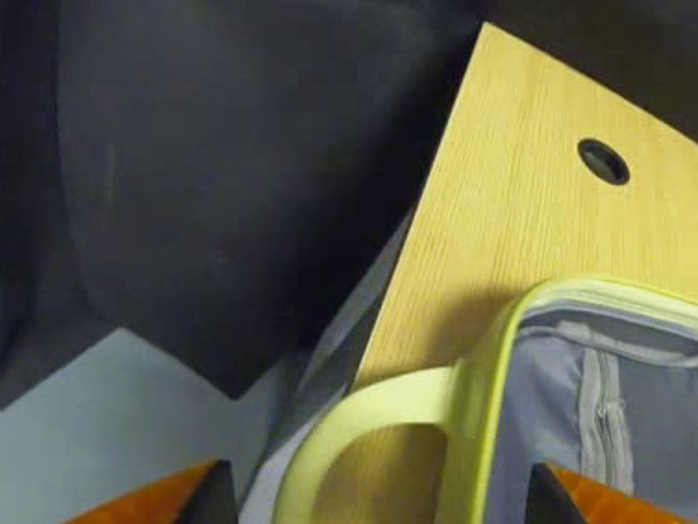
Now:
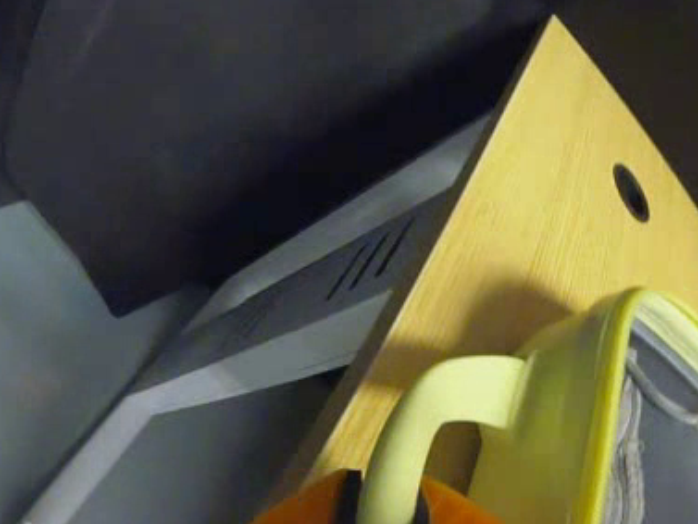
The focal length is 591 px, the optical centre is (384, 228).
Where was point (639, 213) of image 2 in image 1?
[617, 177]
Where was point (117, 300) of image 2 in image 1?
[230, 386]
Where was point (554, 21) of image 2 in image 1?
[487, 28]
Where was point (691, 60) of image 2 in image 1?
[619, 17]
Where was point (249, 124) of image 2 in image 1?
[275, 206]
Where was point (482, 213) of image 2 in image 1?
[432, 242]
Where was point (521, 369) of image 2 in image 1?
[449, 375]
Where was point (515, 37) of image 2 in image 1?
[463, 53]
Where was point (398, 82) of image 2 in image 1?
[383, 128]
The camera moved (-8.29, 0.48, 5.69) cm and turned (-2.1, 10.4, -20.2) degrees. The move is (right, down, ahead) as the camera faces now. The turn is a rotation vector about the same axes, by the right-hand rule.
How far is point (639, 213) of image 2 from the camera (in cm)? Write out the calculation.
Match in image 1: (617, 177)
Lens distortion: too large to triangulate
Estimated depth: about 45.8 cm
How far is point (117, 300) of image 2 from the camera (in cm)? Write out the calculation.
Match in image 1: (230, 386)
Lens distortion: too large to triangulate
Estimated depth: about 75.6 cm
